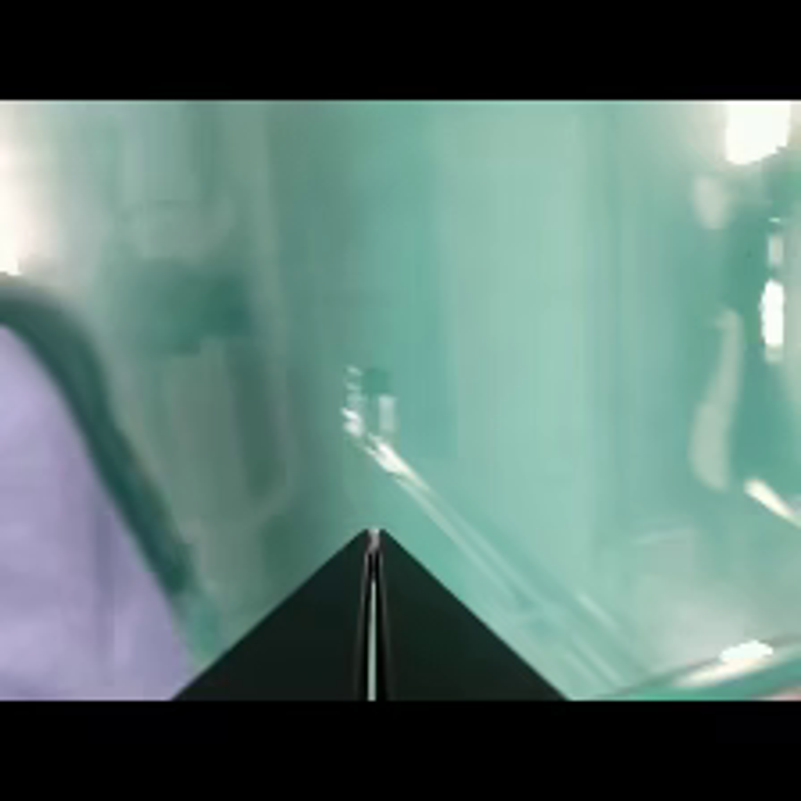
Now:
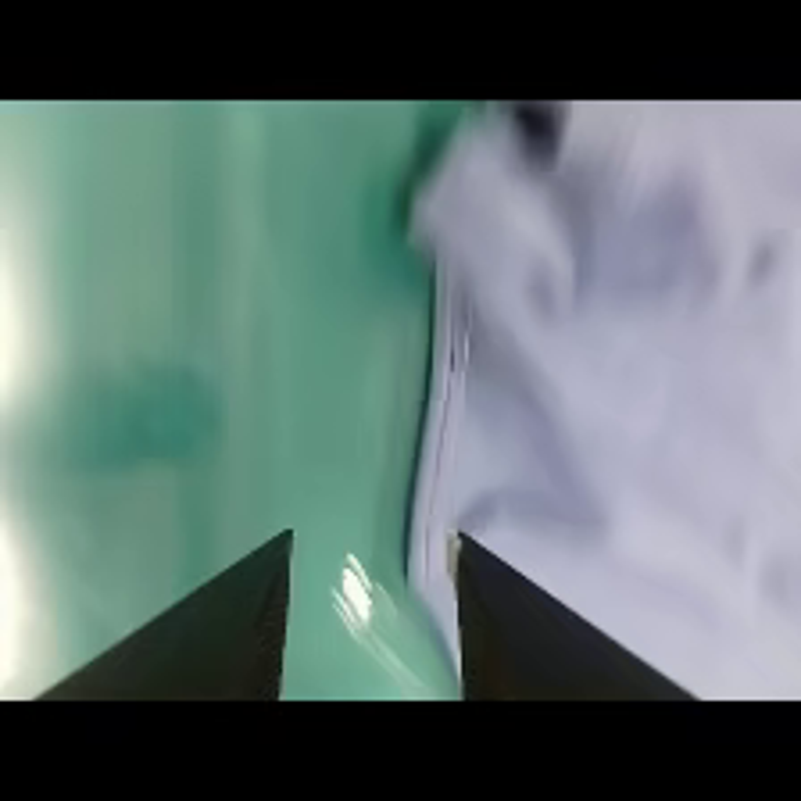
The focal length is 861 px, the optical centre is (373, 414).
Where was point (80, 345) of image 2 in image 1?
out of view
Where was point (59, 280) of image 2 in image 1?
out of view
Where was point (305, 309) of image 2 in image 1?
out of view
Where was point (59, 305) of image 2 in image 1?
out of view
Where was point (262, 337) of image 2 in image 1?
out of view
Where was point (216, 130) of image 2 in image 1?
out of view
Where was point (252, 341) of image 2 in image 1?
out of view
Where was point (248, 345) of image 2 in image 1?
out of view
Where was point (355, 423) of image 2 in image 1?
out of view
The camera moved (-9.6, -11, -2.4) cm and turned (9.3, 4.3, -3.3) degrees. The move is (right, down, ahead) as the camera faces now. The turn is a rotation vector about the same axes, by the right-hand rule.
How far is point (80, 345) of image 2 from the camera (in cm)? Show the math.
Same point in image 1: out of view, so can't triangulate
Depth ≈ 27.6 cm
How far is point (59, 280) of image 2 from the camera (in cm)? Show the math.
Same point in image 1: out of view, so can't triangulate
Depth ≈ 27.2 cm
